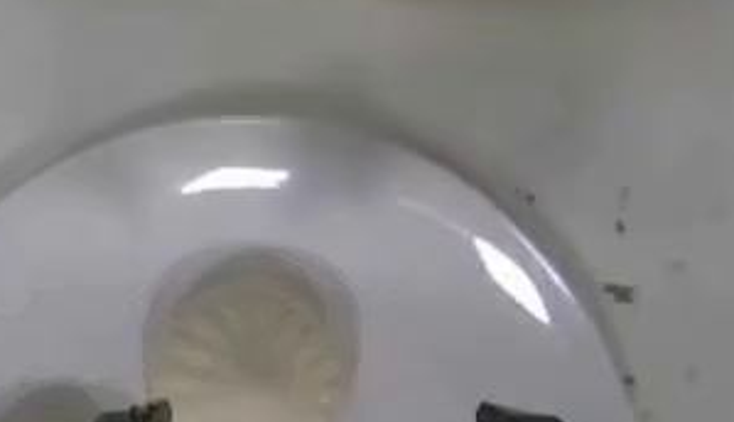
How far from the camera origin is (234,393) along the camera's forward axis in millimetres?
326

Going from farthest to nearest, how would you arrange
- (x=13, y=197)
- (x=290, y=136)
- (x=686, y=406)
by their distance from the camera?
(x=686, y=406), (x=290, y=136), (x=13, y=197)

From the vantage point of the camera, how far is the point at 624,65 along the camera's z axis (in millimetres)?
394

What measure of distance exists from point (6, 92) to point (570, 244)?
0.258 m

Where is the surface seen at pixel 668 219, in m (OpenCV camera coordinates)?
(0.137, 0.004, 0.384)

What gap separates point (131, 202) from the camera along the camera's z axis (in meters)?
0.319

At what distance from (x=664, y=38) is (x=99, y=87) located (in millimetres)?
266

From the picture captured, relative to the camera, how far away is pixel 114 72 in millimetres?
344

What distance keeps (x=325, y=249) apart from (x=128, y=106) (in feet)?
0.346

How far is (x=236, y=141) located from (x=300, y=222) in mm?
43

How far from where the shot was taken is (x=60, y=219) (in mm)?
310

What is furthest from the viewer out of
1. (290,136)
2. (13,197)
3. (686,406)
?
(686,406)

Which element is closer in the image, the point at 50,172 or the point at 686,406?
the point at 50,172

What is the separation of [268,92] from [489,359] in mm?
150

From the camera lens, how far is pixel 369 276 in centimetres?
34.2

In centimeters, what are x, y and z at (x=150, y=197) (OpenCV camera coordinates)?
(-8.8, -0.5, 32.1)

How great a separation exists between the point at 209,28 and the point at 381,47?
7.8 cm

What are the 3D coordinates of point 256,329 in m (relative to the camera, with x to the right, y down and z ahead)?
(-0.047, 0.050, 0.331)

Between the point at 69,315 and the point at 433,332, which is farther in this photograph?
the point at 433,332

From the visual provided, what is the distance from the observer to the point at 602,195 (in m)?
0.380

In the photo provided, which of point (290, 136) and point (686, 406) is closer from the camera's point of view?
point (290, 136)

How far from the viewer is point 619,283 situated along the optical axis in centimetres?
37.3

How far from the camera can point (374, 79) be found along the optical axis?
36.7 centimetres
